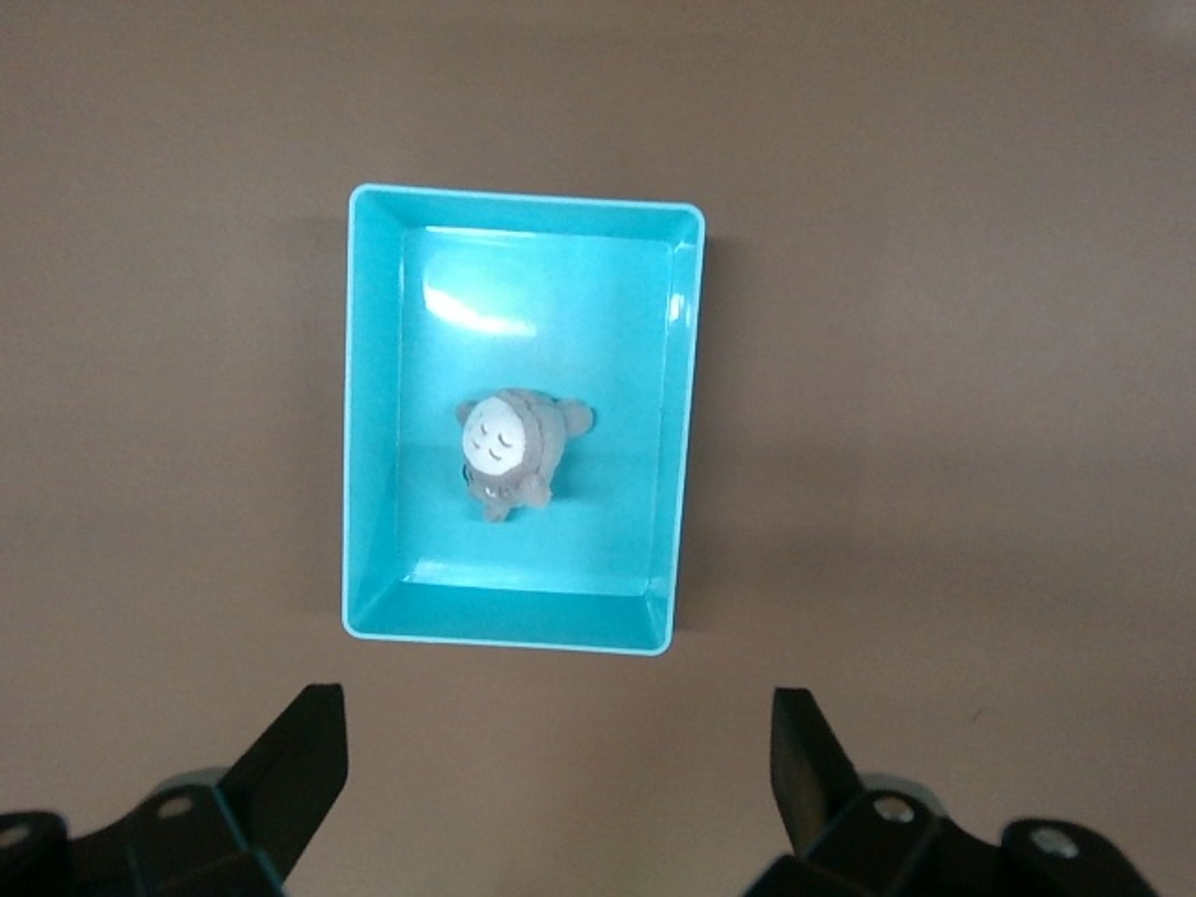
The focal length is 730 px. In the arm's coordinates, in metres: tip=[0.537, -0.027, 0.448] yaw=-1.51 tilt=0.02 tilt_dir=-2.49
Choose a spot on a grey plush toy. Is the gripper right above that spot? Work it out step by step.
Grey plush toy: at (516, 430)
Spot straight below the gripper: (587, 474)
Error right in the picture ~ -0.049 m
Error up in the picture ~ 0.044 m
Picture right, in the arm's axes = (cos(yaw), sin(yaw)) = (cos(-1.51), sin(-1.51)) = (0.061, -0.998)
Picture up, in the arm's axes = (-sin(yaw), cos(yaw)) = (0.998, 0.061)
Move = error right * picture right + error up * picture up = -0.049 * (0.061, -0.998) + 0.044 * (0.998, 0.061) = (0.041, 0.052) m
Target = tip + move = (0.537, -0.027) + (0.041, 0.052) = (0.578, 0.025) m
Distance to move = sqrt(0.041**2 + 0.052**2) = 0.066 m
Lined up (within 0.02 m)? 0.066 >= 0.02, so no
